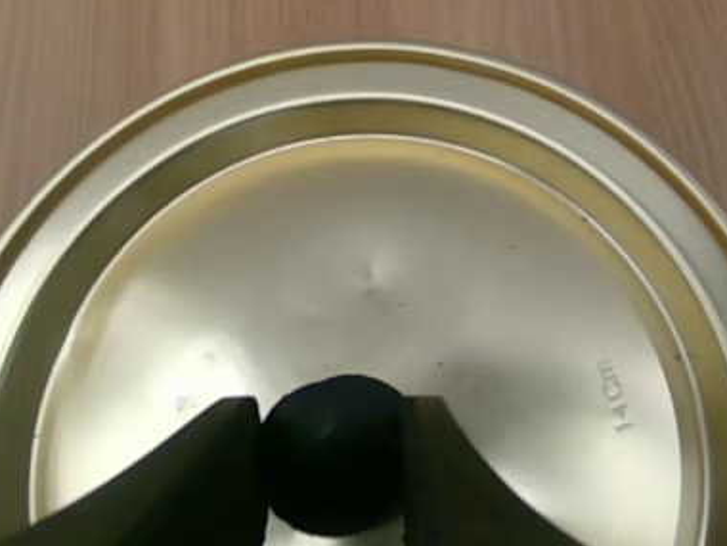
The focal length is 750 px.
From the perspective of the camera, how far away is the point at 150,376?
0.149m

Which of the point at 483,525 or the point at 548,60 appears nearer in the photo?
the point at 483,525

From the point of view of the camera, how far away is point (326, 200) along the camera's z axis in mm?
152

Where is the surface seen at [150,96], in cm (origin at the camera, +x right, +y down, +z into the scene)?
(-7.4, -6.2, 26.2)

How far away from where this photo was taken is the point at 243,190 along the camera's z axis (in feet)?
0.505

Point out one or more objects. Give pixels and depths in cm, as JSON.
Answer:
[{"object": "small round black knob", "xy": [335, 460], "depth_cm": 12.0}, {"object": "shallow golden metal lid", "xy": [418, 259], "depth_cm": 14.8}]

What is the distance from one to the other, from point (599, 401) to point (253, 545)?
6.8 centimetres

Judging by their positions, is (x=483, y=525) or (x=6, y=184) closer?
(x=483, y=525)

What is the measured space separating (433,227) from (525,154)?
24 mm

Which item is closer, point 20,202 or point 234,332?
point 234,332

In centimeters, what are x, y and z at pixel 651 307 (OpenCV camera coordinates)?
(5.6, 0.7, 14.1)

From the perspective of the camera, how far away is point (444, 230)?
0.486 ft

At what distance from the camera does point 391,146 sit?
152 mm

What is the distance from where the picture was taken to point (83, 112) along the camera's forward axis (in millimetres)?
260

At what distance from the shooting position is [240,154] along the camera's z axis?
154 mm

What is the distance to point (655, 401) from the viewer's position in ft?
0.455

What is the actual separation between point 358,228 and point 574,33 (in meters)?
0.168
